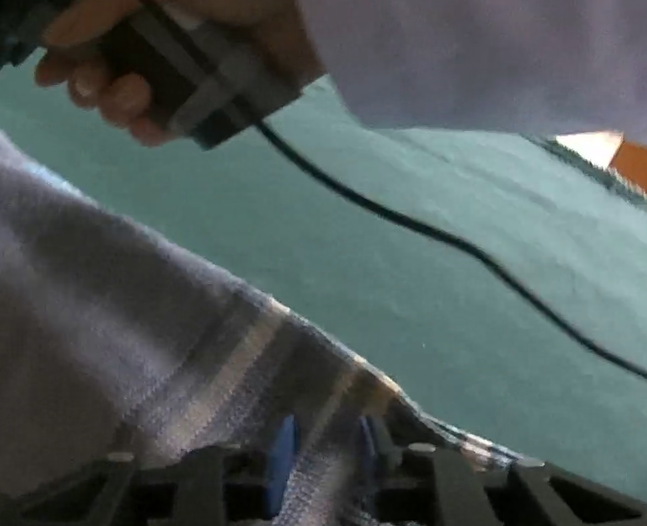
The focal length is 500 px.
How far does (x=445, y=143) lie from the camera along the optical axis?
316 mm

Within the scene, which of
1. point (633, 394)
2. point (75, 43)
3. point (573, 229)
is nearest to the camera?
point (75, 43)

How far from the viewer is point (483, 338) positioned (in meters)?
0.214

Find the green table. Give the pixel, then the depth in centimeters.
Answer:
[392, 236], 25.0 centimeters

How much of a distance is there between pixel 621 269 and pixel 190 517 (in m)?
0.279

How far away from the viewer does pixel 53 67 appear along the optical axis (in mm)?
182

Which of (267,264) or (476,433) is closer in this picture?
(476,433)

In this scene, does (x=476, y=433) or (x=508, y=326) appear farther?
(x=508, y=326)

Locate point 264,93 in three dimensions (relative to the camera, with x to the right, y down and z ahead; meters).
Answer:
(-0.023, -0.065, 0.182)

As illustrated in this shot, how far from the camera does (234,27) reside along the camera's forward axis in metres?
0.169

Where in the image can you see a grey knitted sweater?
(12,289)

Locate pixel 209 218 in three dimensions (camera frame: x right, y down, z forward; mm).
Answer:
(-57, -23, 244)

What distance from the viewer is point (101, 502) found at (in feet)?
0.237

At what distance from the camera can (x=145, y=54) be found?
0.171 m

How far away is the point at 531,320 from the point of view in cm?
22.4

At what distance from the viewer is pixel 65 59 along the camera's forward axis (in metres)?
0.180

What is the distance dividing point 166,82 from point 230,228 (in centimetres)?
8.4

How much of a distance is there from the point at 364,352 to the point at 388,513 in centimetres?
11.3

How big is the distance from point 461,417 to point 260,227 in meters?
0.130
